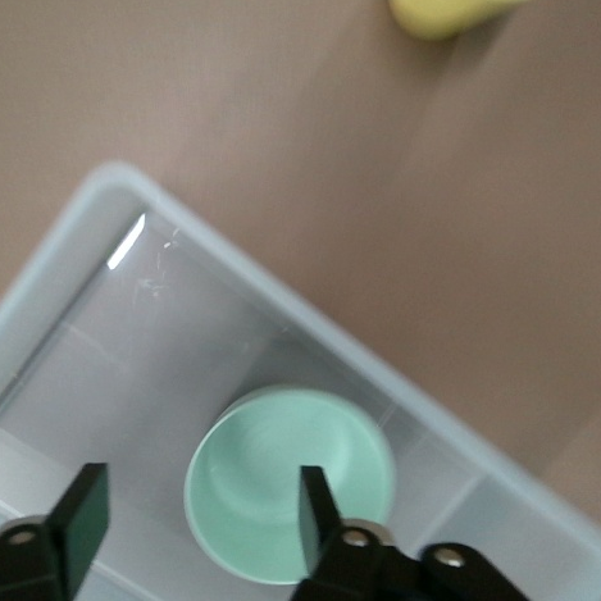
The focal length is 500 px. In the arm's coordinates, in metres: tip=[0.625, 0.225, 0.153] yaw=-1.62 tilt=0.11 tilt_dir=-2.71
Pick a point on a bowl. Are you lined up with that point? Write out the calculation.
Bowl: pixel (269, 492)
Going straight down, the gripper lands at: (206, 350)
Offset right in the image ~ 0.040 m
Offset up in the image ~ -0.103 m
Image right, in the arm's axes = (cos(yaw), sin(yaw)) = (cos(-1.62), sin(-1.62)) = (-0.049, -0.999)
Image up, in the arm's axes = (-sin(yaw), cos(yaw)) = (0.999, -0.049)
Move = offset right * image right + offset up * image up = 0.040 * (-0.049, -0.999) + (-0.103) * (0.999, -0.049) = (-0.105, -0.035) m
Target = tip + move = (0.625, 0.225) + (-0.105, -0.035) = (0.520, 0.190) m
Length of the move = sqrt((-0.105)**2 + (-0.035)**2) = 0.111 m
Lined up (within 0.02 m)? 0.111 >= 0.02, so no
